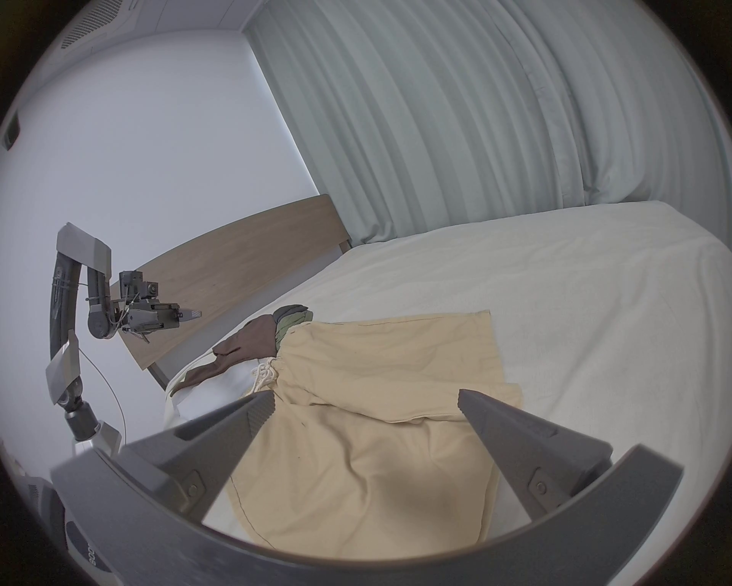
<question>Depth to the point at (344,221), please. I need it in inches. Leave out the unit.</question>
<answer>54.7</answer>
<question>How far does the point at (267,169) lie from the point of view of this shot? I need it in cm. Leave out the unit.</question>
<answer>111.2</answer>
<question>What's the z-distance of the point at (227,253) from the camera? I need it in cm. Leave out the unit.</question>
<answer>89.2</answer>
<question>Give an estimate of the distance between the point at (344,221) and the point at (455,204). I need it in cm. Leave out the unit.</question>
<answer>76.2</answer>
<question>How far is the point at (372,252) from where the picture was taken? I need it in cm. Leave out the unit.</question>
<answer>111.0</answer>
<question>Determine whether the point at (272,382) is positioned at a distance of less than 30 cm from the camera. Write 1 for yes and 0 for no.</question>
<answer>0</answer>
